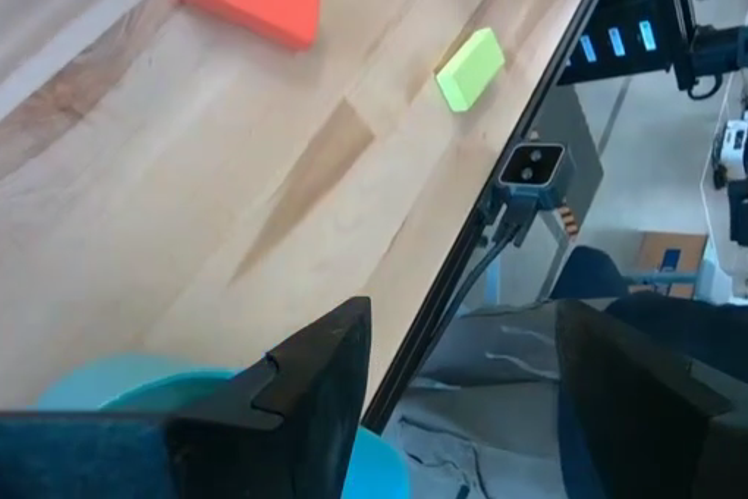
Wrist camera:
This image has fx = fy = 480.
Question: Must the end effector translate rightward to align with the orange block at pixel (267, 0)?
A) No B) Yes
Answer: A) No

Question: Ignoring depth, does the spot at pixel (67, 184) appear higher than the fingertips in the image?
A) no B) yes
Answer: B) yes

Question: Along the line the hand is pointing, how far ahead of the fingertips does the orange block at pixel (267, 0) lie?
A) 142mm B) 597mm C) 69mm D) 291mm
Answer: A) 142mm

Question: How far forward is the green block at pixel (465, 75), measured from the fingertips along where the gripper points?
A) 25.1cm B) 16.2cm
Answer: A) 25.1cm

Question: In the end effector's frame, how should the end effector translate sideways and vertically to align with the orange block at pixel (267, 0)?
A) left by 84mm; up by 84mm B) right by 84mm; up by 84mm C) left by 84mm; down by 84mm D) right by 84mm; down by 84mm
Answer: A) left by 84mm; up by 84mm

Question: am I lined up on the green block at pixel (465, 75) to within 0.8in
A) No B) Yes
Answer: A) No

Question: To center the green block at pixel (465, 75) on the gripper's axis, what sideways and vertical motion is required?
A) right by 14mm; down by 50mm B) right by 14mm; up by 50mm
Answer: B) right by 14mm; up by 50mm

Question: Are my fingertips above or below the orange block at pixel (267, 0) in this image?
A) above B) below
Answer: B) below

